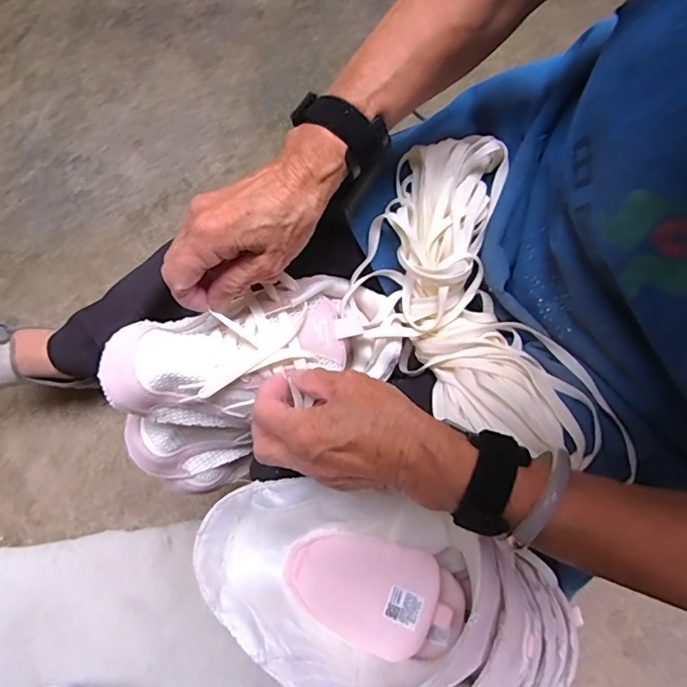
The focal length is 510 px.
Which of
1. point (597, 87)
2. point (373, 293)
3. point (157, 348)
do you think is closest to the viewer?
point (597, 87)

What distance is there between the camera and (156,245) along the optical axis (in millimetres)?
810

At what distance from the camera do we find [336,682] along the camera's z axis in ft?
1.152

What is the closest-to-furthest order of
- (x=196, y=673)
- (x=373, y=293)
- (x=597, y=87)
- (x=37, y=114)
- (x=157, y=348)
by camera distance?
(x=597, y=87), (x=157, y=348), (x=373, y=293), (x=196, y=673), (x=37, y=114)

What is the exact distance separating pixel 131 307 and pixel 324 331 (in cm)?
25.6

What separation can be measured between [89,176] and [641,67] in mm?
811

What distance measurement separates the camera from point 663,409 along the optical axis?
0.365 metres

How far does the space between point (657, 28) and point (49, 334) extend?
68.8 cm

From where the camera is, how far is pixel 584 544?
0.881 ft

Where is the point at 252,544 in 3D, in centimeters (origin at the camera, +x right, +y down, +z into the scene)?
(-7.1, 15.5, 39.6)

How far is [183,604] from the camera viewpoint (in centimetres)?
69.8

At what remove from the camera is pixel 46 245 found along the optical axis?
807mm

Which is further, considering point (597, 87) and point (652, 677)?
point (652, 677)

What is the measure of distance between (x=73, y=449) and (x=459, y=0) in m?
0.731

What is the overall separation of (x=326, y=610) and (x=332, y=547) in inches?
1.78

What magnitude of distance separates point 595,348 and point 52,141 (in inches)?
34.37

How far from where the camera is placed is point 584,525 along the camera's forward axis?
267mm

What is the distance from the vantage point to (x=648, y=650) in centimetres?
71.9

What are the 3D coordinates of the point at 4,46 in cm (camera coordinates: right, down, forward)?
(-57.9, -50.7, 87.5)

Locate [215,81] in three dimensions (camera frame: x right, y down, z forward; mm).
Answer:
(-217, -445, 869)

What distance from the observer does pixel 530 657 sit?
0.364 metres

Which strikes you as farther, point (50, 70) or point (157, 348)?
point (50, 70)
